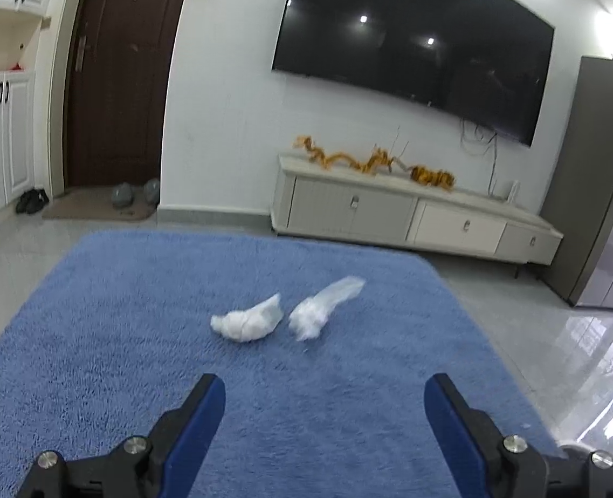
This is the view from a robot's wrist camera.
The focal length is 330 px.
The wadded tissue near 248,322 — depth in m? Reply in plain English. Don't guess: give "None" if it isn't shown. In this image, the depth of the wadded tissue near 248,322 is roughly 0.30 meters.
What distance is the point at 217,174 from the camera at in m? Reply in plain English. Looking through the camera, the point at 217,174 is about 1.61 meters away.
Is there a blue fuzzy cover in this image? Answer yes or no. Yes
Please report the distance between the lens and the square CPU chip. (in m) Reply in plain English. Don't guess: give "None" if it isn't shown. None
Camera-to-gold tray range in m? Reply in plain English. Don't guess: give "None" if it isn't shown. None
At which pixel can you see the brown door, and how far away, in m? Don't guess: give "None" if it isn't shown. 119,60, 1.73 meters
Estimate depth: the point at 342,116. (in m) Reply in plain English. Measured from the camera, the point at 342,116 is 1.56 meters away.
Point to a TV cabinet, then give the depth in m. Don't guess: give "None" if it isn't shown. 411,217, 1.54 meters
